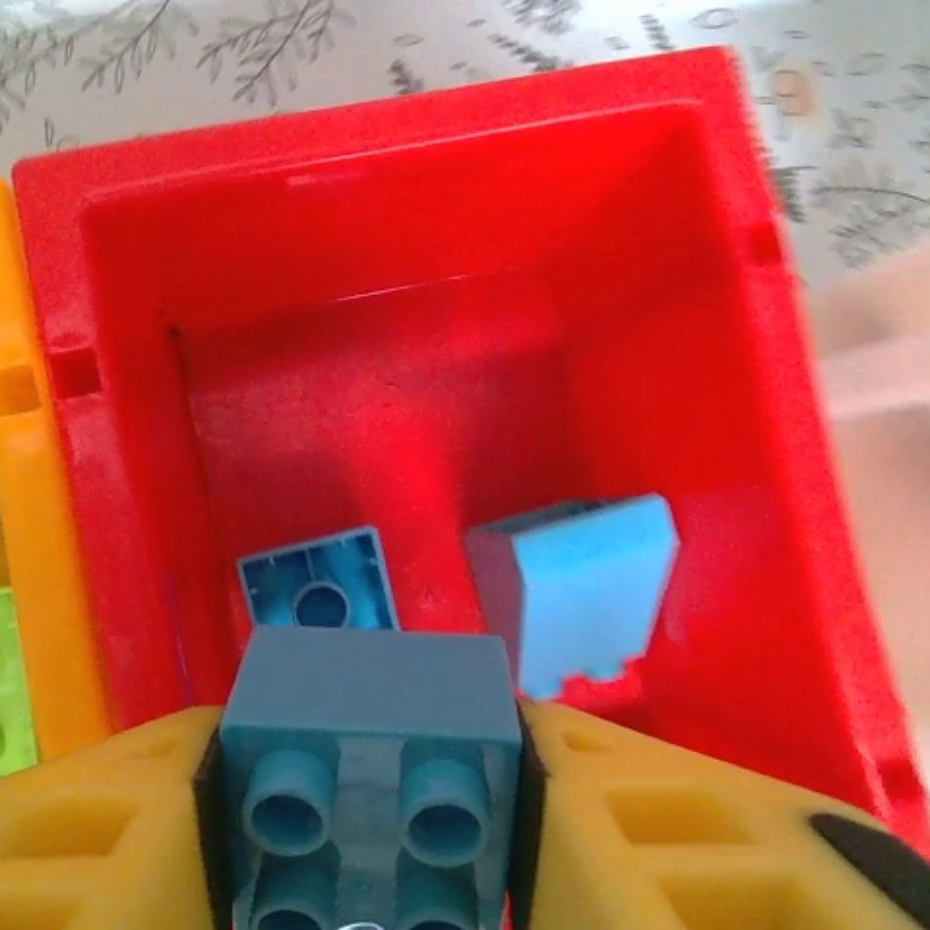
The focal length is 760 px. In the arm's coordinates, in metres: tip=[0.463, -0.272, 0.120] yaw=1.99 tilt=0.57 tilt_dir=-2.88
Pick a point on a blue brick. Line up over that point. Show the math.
Blue brick: at (371, 717)
Going straight down, the gripper lands at: (367, 742)
Error right in the image ≈ -0.001 m
Error up in the image ≈ 0.007 m
Image right, in the arm's axes = (cos(yaw), sin(yaw)) = (cos(1.99), sin(1.99)) = (-0.407, 0.913)
Image up, in the arm's axes = (-sin(yaw), cos(yaw)) = (-0.913, -0.407)
Move = error right * image right + error up * image up = -0.001 * (-0.407, 0.913) + 0.007 * (-0.913, -0.407) = (-0.006, -0.004) m
Goal = tip + move = (0.463, -0.272) + (-0.006, -0.004) = (0.457, -0.276) m
Length of the move = sqrt((-0.006)^2 + (-0.004)^2) = 0.007 m
Lined up already (within 0.02 m)? 0.007 < 0.02, so yes
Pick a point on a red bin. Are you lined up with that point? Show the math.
Red bin: at (405, 175)
Going straight down, the gripper lands at: (367, 742)
Error right in the image ≈ 0.010 m
Error up in the image ≈ 0.086 m
Image right, in the arm's axes = (cos(yaw), sin(yaw)) = (cos(1.99), sin(1.99)) = (-0.407, 0.913)
Image up, in the arm's axes = (-sin(yaw), cos(yaw)) = (-0.913, -0.407)
Move = error right * image right + error up * image up = 0.010 * (-0.407, 0.913) + 0.086 * (-0.913, -0.407) = (-0.083, -0.026) m
Goal = tip + move = (0.463, -0.272) + (-0.083, -0.026) = (0.380, -0.298) m
Length of the move = sqrt((-0.083)^2 + (-0.026)^2) = 0.087 m
Lined up (within 0.02 m)? 0.087 >= 0.02, so no
